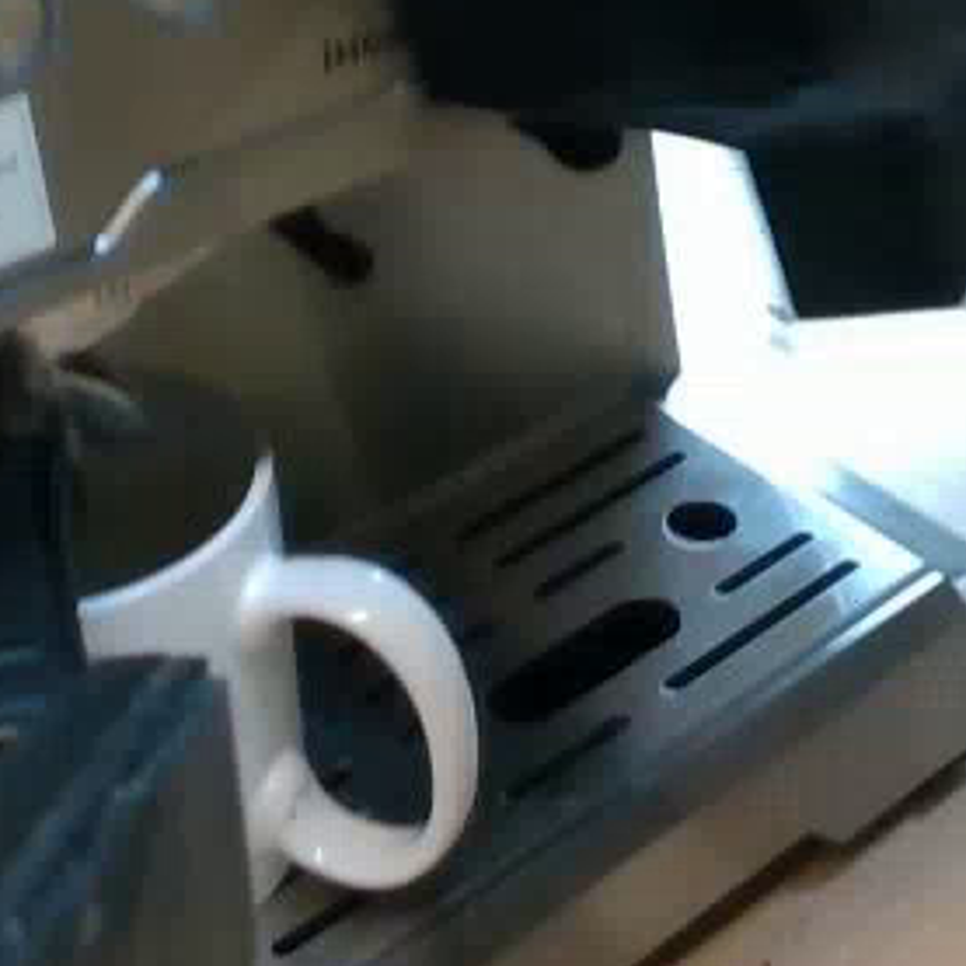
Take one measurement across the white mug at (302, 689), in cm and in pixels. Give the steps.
Physical span ~ 8.4 cm
Edge pixels: (192, 534), (428, 868)
Apparent span = sqrt((428 - 192)**2 + (868 - 534)**2) = 409 px
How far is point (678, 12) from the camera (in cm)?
24.4
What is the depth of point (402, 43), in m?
0.271
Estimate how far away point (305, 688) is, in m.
0.492
